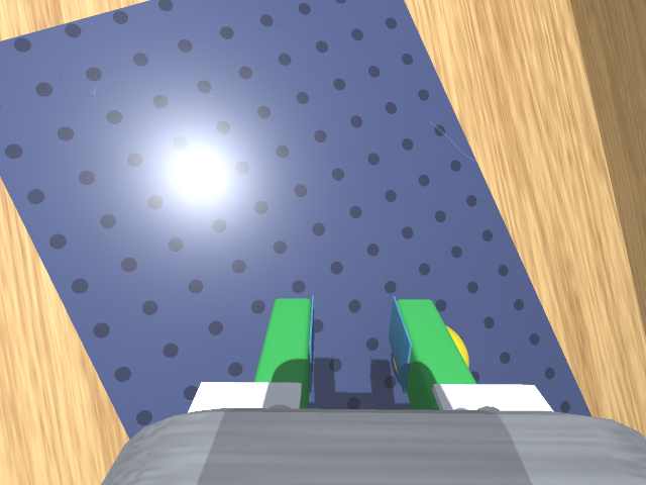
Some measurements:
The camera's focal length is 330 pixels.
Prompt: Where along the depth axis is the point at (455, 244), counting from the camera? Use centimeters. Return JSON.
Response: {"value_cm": 30.5}

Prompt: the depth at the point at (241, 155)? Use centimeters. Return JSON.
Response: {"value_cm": 27.2}

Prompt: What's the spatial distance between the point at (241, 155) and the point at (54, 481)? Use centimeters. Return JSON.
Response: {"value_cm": 27.1}

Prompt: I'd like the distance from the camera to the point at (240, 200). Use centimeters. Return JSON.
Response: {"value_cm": 27.0}

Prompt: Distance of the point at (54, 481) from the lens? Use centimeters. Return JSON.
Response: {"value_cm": 23.3}

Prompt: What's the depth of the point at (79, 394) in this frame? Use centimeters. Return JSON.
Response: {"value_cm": 23.9}

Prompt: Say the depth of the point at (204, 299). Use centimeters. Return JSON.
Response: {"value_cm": 25.9}

